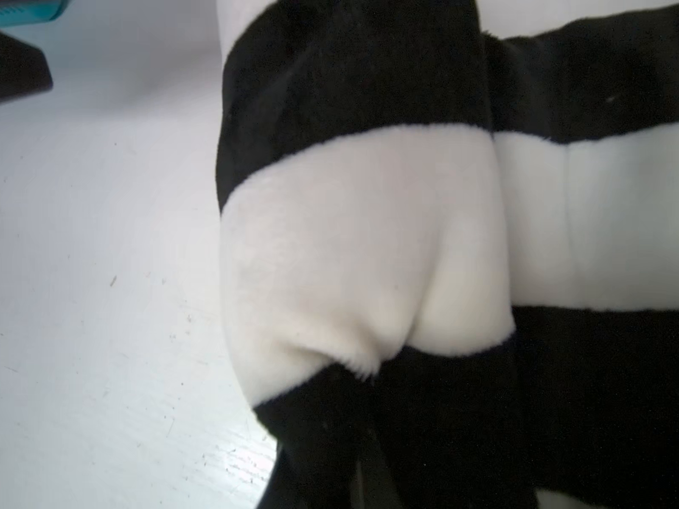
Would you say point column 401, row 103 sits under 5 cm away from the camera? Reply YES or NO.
NO.
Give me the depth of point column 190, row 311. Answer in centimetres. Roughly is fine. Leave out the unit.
17
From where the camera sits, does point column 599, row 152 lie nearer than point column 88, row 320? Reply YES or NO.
YES.
